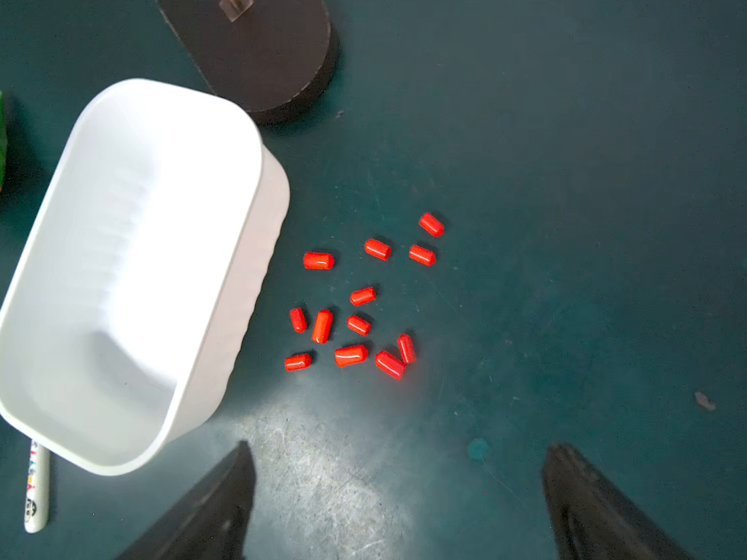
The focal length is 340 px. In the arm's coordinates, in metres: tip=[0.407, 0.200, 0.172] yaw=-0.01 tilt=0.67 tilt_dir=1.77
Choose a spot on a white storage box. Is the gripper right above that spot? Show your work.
White storage box: pixel (130, 301)
Spot straight below the gripper: (427, 394)
Error right in the picture: about -0.273 m
Error up in the picture: about 0.067 m
Picture right, in the arm's axes = (cos(yaw), sin(yaw)) = (cos(-0.01), sin(-0.01)) = (1.000, -0.010)
Picture up, in the arm's axes = (-sin(yaw), cos(yaw)) = (0.010, 1.000)
Move = error right * picture right + error up * picture up = -0.273 * (1.000, -0.010) + 0.067 * (0.010, 1.000) = (-0.272, 0.070) m
Goal = tip + move = (0.407, 0.200) + (-0.272, 0.070) = (0.135, 0.270) m
Length of the move = sqrt((-0.272)^2 + 0.070^2) = 0.281 m
Lined up (within 0.02 m)? 0.281 >= 0.02, so no
